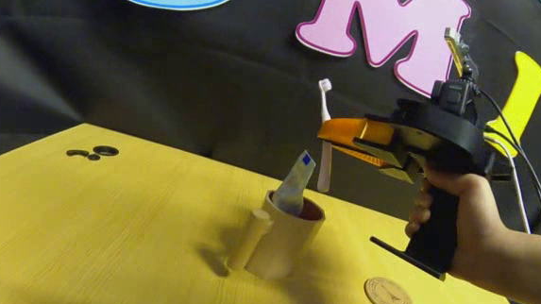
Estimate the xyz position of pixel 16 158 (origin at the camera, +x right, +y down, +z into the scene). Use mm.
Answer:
(-394, -2, 354)

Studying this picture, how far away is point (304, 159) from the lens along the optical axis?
1.057 ft

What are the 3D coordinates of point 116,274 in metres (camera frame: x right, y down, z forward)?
(-0.143, 0.134, 0.240)

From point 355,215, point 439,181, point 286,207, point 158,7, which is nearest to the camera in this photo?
point 439,181

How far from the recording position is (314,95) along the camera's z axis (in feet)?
1.917

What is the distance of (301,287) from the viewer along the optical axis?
1.100ft

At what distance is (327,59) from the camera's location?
551mm

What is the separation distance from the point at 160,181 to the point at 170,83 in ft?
0.783

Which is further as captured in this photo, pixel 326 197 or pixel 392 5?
pixel 326 197

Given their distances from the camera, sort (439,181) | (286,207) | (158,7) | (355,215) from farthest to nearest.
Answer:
(355,215), (158,7), (286,207), (439,181)

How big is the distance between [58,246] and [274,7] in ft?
1.797

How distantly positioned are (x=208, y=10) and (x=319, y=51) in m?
0.220

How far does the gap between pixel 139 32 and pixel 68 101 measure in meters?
0.240

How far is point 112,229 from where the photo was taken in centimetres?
30.2

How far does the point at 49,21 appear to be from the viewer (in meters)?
0.461

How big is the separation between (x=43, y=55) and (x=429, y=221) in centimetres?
73.1

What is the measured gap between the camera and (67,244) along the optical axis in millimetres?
246

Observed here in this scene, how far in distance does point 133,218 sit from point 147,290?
13.0cm

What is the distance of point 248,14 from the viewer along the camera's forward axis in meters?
0.512

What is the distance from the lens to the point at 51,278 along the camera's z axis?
7.65 inches

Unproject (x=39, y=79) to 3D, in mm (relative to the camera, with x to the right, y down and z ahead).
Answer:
(-481, -203, 501)

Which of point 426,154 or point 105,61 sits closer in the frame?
point 426,154
